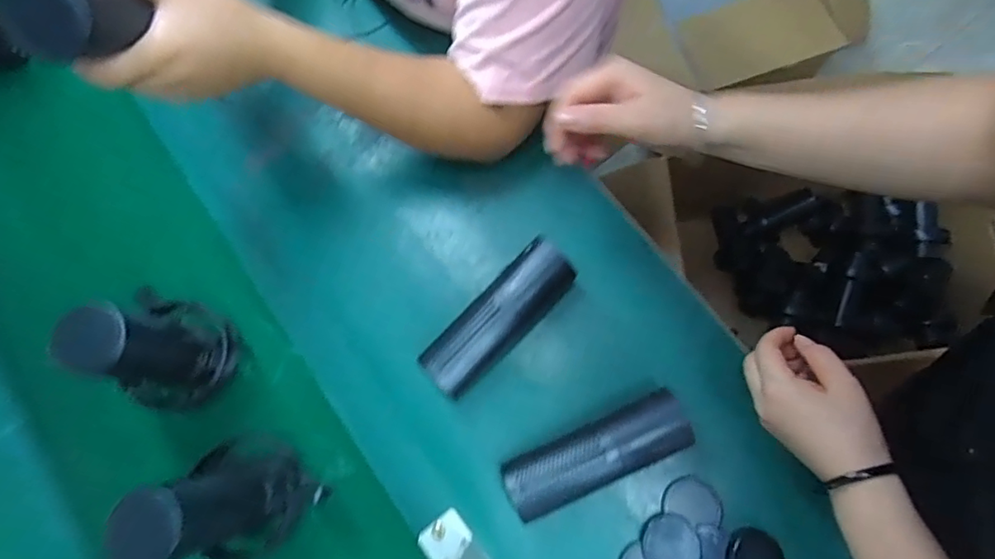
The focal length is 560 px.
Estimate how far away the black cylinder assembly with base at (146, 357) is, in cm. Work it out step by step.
Edge pixels: (70, 310), (227, 384)
True span ~ 15.2 cm
Apparent span = sqrt((227 - 70)**2 + (384 - 310)**2) = 174 px
Depth = focal length * true span / apparent span = 560 * 15.2 / 174 = 48.9 cm
